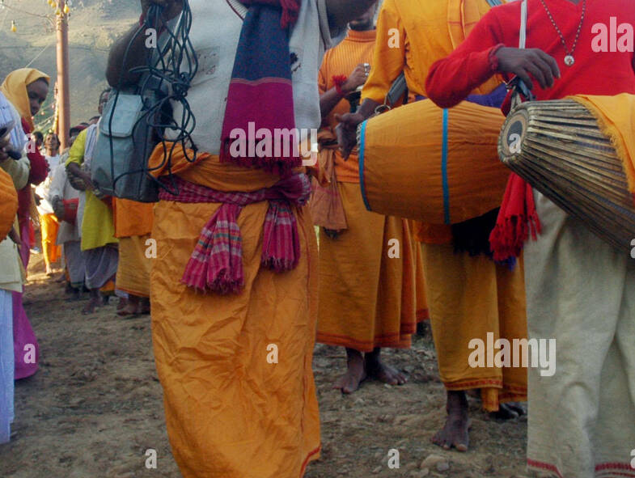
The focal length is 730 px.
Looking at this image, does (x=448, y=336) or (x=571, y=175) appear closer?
(x=571, y=175)

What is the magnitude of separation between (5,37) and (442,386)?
176ft

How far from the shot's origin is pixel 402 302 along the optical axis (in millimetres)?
4595

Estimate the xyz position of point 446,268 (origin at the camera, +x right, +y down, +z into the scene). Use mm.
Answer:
(610, 134, 3533)

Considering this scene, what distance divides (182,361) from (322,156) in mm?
2359

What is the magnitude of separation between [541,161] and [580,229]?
16.2 inches

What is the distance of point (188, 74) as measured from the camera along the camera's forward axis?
248 centimetres

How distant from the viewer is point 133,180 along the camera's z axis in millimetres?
2459

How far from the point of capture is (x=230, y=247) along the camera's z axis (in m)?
2.43

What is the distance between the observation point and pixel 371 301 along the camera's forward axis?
14.4 feet

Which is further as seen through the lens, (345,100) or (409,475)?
(345,100)

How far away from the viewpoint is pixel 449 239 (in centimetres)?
346

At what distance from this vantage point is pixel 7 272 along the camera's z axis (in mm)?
3854

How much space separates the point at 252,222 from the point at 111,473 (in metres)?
1.44

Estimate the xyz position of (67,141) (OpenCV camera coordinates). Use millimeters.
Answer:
(-4443, -1732, 12682)

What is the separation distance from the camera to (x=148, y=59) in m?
2.49

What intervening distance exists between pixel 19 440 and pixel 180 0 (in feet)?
8.18

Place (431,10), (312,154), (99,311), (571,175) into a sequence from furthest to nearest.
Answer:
(99,311) → (431,10) → (312,154) → (571,175)

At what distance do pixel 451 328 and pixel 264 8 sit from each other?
1.81 metres

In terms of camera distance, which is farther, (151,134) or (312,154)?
(312,154)

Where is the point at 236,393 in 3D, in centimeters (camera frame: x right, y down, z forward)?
(-27, 51, 245)

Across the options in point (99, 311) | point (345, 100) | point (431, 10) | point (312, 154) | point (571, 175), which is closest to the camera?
point (571, 175)

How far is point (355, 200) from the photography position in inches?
173
